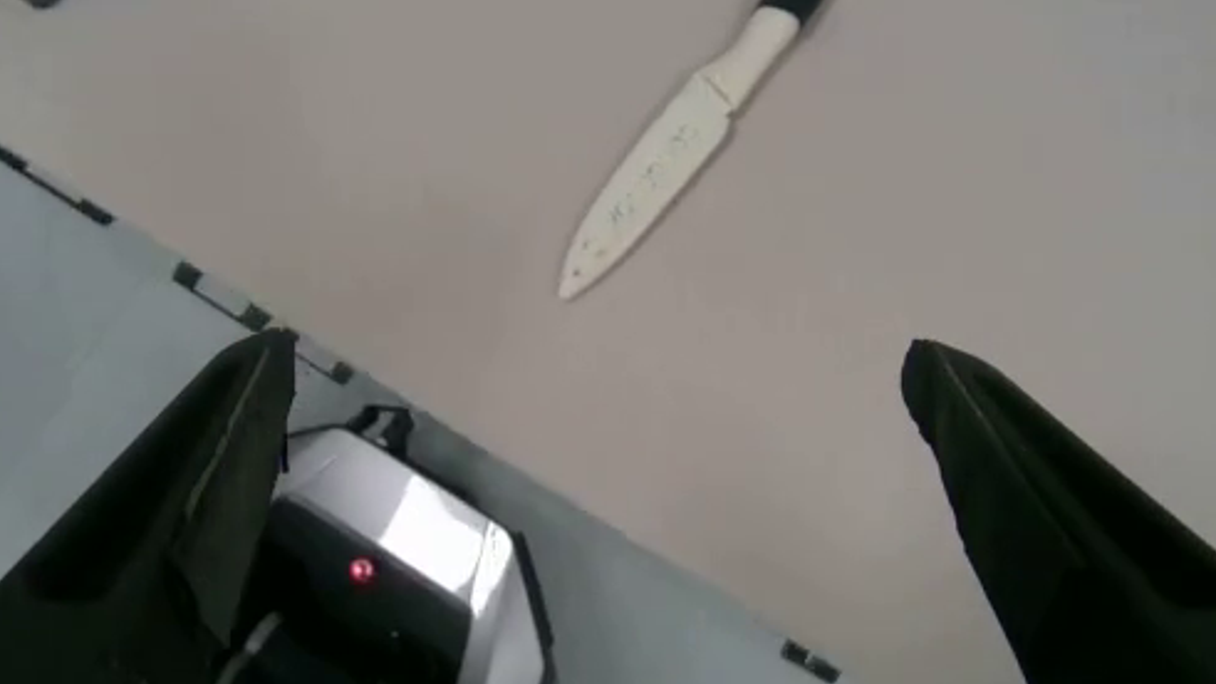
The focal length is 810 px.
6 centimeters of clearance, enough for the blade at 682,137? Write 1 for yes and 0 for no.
1
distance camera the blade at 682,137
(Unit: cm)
35.3 centimeters
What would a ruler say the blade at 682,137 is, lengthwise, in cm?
11.2 centimeters
